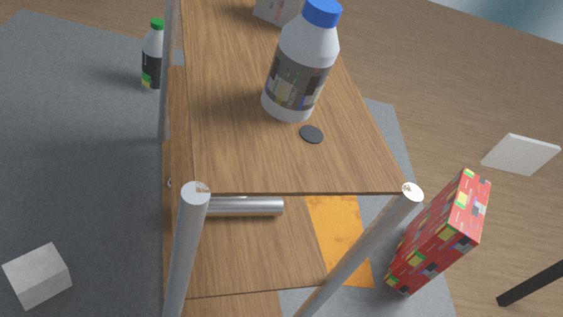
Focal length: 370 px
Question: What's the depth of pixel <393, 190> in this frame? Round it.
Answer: 32 cm

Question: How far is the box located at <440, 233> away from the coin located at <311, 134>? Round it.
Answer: 38 cm

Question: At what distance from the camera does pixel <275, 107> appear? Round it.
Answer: 34 cm

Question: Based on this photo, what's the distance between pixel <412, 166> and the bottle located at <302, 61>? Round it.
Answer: 234 cm

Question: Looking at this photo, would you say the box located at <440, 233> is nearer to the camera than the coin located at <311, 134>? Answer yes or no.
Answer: No

